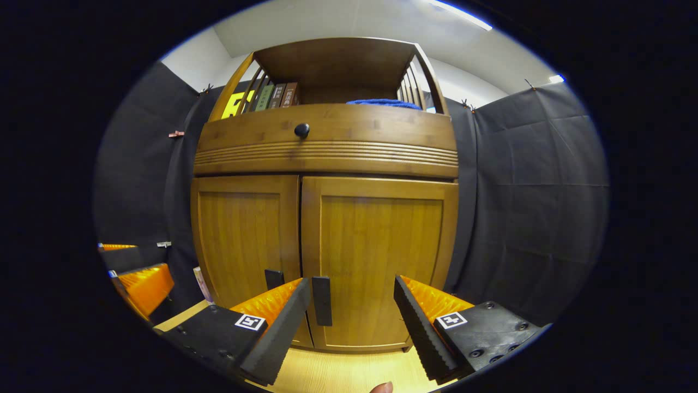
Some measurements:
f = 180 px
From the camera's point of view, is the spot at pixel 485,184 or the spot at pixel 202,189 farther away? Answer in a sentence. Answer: From the camera's viewpoint, the farther of the spot at pixel 202,189 and the spot at pixel 485,184 is the spot at pixel 485,184.
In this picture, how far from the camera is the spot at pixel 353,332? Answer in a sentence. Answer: The depth of the spot at pixel 353,332 is 28.2cm.
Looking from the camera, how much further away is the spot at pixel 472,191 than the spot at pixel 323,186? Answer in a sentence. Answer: The spot at pixel 472,191 sits deeper in the scene than the spot at pixel 323,186, by 67.5cm.
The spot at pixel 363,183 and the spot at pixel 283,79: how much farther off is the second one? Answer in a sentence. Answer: The depth of the spot at pixel 283,79 exceeds that of the spot at pixel 363,183 by 28.9cm.
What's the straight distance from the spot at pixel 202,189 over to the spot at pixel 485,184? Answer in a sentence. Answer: The segment joining the spot at pixel 202,189 and the spot at pixel 485,184 has a length of 132.1cm.
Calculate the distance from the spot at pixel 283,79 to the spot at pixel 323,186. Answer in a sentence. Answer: The distance from the spot at pixel 283,79 to the spot at pixel 323,186 is 69.9cm.
